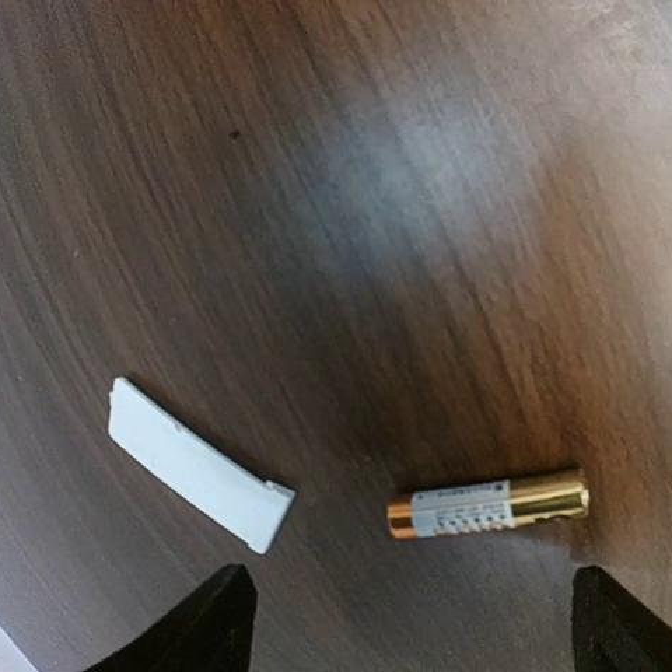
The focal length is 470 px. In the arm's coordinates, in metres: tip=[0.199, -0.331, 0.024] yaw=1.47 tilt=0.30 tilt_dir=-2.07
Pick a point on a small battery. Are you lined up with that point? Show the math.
Small battery: at (517, 503)
Spot straight below the gripper: (432, 542)
Error right in the image ≈ 0.019 m
Error up in the image ≈ 0.021 m
Image right, in the arm's axes = (cos(yaw), sin(yaw)) = (cos(1.47), sin(1.47)) = (0.101, 0.995)
Image up, in the arm's axes = (-sin(yaw), cos(yaw)) = (-0.995, 0.101)
Move = error right · image right + error up · image up = 0.019 · (0.101, 0.995) + 0.021 · (-0.995, 0.101) = (-0.019, 0.021) m
New position = tip + move = (0.199, -0.331) + (-0.019, 0.021) = (0.180, -0.310) m
Distance to move = √((-0.019)² + 0.021²) = 0.028 m
Lined up (within 0.02 m)? 0.028 ≥ 0.02, so no
